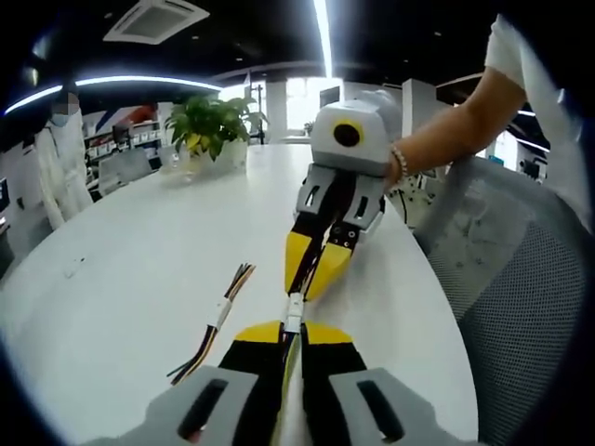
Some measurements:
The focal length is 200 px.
The potted plant located at (209,125) sits 21.3 in from the camera.
Measured from the camera, the closer of the small white JST connector located at (294,310) and the spot at (214,153) is the small white JST connector located at (294,310).
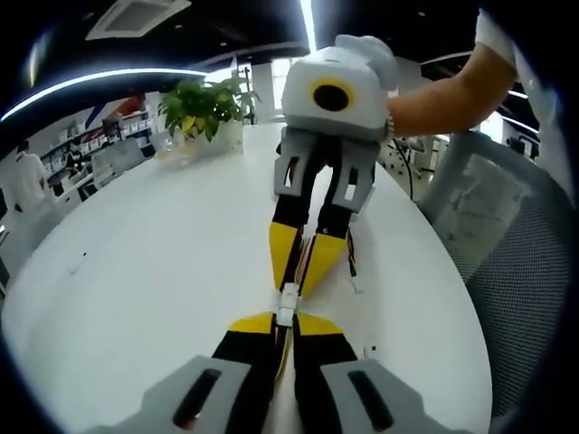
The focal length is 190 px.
The potted plant located at (206,108) sits 19.9 in from the camera.
Measured from the camera, the closer of the spot at (341,148) and the white table located at (136,271) is the spot at (341,148).
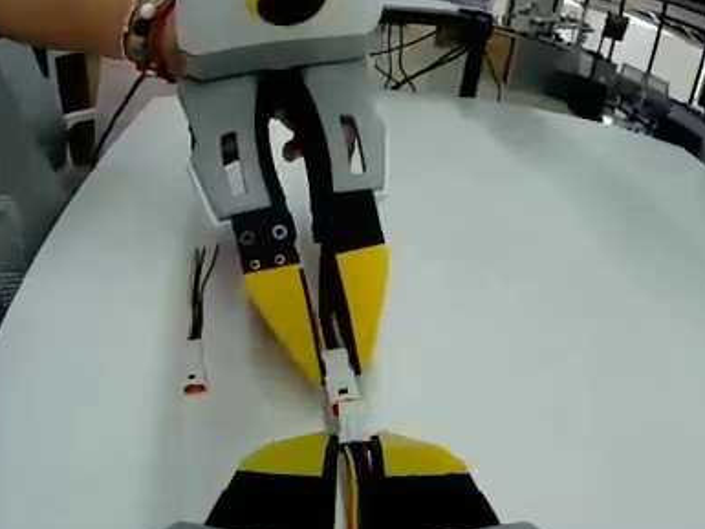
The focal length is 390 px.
The red-tipped plug located at (193,319) sits 7.2 in from the camera.
Measured from the camera, the closer of the spot at (392,19) and the spot at (158,182) is the spot at (158,182).
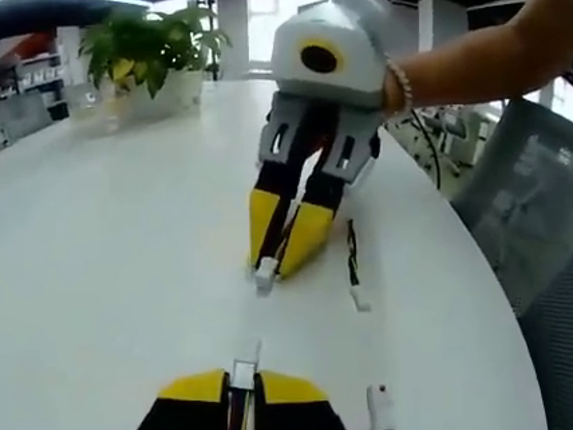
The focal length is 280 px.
The white table located at (62,296) sits 5.7 in from the camera.
Measured from the camera, the closer of the spot at (121,105) and the spot at (386,213) is the spot at (386,213).
